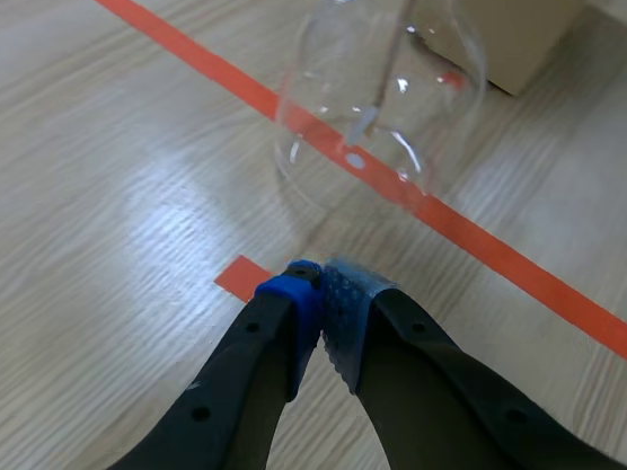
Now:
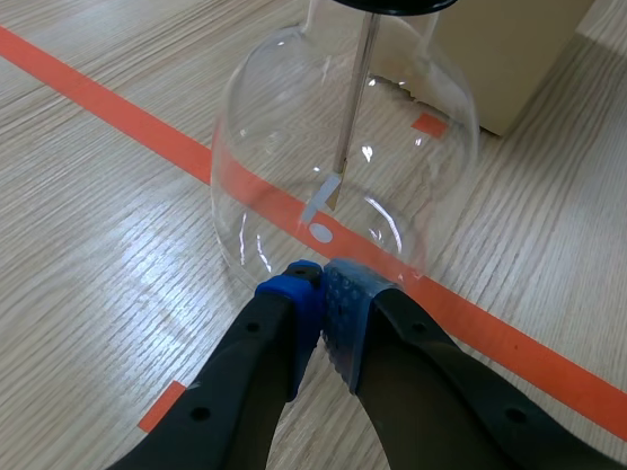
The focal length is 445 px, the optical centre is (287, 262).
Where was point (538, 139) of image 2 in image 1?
[547, 99]
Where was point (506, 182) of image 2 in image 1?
[514, 133]
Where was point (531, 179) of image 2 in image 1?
[535, 132]
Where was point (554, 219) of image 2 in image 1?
[550, 165]
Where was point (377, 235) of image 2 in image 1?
[400, 165]
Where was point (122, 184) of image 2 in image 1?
[197, 110]
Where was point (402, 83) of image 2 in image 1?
[431, 33]
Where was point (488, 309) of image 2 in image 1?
[484, 227]
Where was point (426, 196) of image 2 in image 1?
[444, 139]
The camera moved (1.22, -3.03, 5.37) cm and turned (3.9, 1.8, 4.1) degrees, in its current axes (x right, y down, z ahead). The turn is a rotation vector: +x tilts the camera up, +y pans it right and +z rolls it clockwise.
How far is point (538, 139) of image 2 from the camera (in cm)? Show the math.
In image 1: (547, 99)
Lens distortion: small
Without the rotation = (547, 99) rotated by (-3.9, -1.8, -4.1) degrees = (512, 118)
Shift in x = 512 - 538 = -26 px
Pixels from centre = 512 - 287 = 225 px
Depth = (focal length × move right - pixels from centre × move ahead) / shift = (445 × 1.22 - 225 × 5.37) / (-26) = (542.9 - 1208.25) / (-26) = -665.35 / (-26) = 25.6 cm
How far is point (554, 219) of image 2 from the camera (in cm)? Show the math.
In image 1: (550, 165)
Lens distortion: small
Without the rotation = (550, 165) rotated by (-3.9, -1.8, -4.1) degrees = (522, 180)
Shift in y = 180 - 219 = -39 px
Pixels from centre = 180 - 262 = -82 px
Depth = (focal length × move down - pixels from centre × move ahead) / shift = (445 × (-3.03) - (-82) × 5.37) / (-39) = (-1348.35 - (-440.34)) / (-39) = -908.01 / (-39) = 23.3 cm
